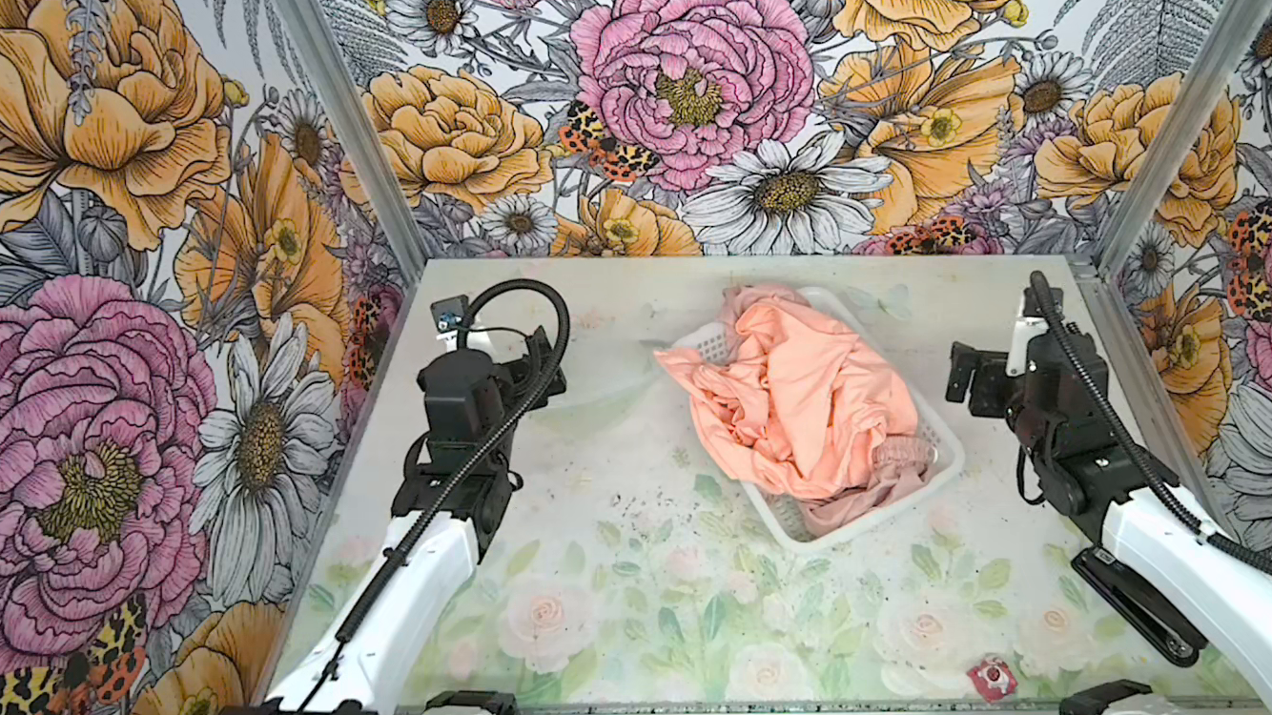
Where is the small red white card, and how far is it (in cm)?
(993, 679), 76.5 cm
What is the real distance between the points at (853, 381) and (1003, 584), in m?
0.31
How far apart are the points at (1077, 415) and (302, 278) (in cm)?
93.2
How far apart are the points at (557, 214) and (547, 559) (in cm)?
56.9
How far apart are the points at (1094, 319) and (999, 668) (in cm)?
62.5
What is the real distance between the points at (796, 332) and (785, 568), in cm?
29.7
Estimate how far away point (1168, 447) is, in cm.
103.5
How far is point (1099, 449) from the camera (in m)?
0.64
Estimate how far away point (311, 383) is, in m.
0.97
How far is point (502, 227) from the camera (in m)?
1.23
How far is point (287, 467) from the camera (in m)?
0.92
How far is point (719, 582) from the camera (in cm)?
88.9
